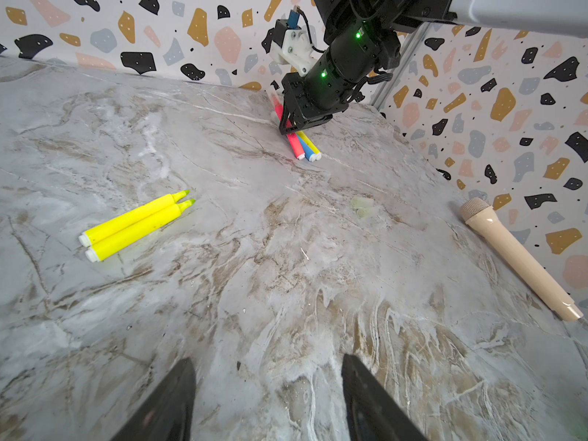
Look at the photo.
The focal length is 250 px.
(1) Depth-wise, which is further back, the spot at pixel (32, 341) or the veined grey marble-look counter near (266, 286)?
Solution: veined grey marble-look counter near (266, 286)
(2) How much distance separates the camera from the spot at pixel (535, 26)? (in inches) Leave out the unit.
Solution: 8.8
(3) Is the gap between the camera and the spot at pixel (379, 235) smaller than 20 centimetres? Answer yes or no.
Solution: no
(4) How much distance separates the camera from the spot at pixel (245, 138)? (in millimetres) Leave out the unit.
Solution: 434
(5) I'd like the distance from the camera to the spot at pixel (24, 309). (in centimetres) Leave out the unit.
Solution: 17.5
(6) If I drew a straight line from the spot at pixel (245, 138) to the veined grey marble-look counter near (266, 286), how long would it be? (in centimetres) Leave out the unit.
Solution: 26.2
